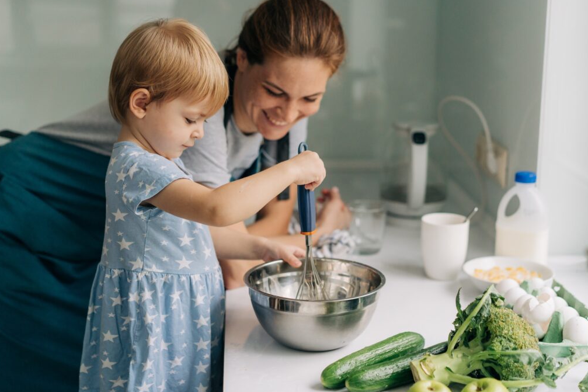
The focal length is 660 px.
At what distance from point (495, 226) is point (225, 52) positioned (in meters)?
0.75

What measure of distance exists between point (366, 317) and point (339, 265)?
0.17 metres

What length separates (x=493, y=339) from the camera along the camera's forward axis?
0.84 meters

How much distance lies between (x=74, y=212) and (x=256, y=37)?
54 cm

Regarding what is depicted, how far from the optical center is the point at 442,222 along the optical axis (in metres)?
1.38

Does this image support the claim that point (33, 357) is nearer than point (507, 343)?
No

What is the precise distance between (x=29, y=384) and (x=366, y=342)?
72 centimetres

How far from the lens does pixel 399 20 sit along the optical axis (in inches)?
82.0

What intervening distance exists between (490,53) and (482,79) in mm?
93

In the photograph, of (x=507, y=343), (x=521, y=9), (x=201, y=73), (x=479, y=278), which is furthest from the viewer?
(x=521, y=9)

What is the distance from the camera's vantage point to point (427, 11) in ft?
6.82

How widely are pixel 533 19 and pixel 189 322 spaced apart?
954 mm

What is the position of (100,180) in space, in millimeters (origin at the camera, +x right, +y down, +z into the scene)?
(-419, -33, 1417)

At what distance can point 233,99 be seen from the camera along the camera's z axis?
4.66 feet

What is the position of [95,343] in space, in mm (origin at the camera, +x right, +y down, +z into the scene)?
(-334, 248, 1104)

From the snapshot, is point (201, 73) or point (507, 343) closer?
point (507, 343)

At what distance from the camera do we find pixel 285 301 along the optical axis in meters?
0.94

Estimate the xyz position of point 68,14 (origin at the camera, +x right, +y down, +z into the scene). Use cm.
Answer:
(-70, -56, 202)

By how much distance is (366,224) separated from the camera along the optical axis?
150cm

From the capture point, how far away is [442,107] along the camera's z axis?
2099 millimetres

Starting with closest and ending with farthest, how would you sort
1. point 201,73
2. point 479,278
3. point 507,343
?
1. point 507,343
2. point 201,73
3. point 479,278

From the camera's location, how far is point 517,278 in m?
1.22
